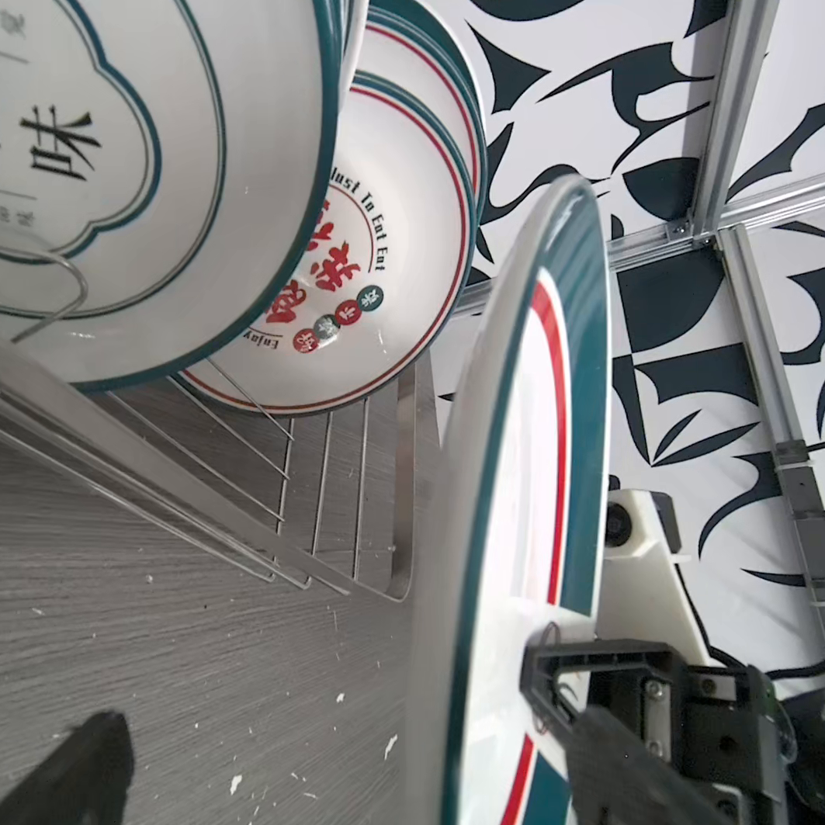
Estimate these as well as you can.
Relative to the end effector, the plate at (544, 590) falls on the right.
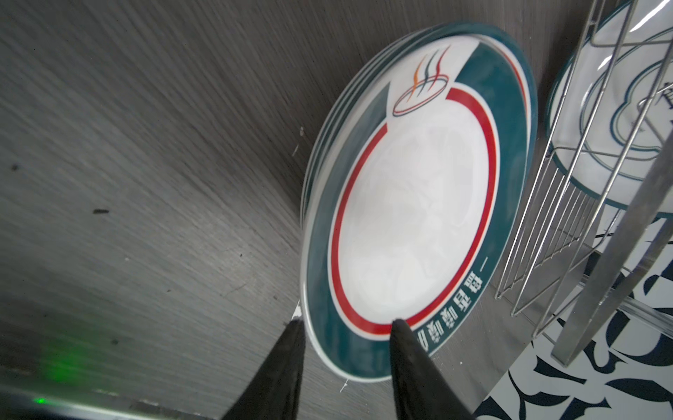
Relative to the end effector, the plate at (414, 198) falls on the right.
